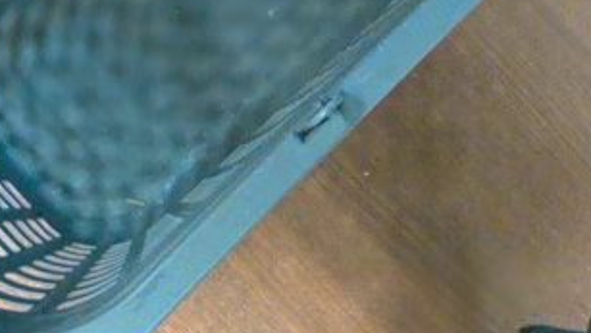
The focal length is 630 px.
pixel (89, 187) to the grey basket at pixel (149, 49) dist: 118 millimetres.
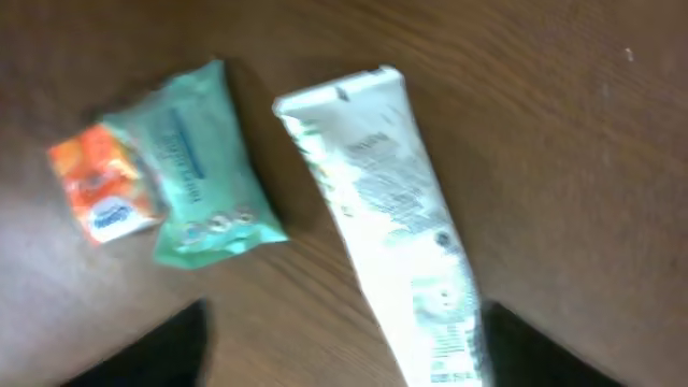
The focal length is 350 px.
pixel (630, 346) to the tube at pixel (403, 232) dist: 149 millimetres.
